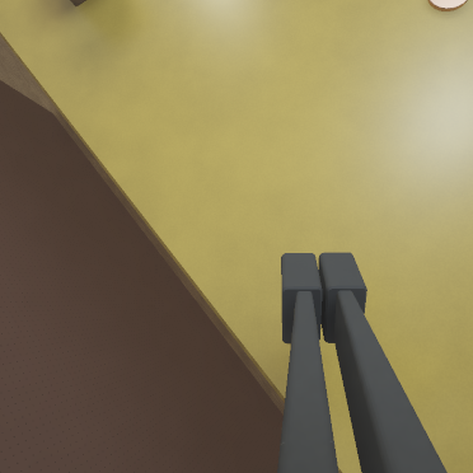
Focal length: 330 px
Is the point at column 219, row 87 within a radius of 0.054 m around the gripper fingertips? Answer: No.
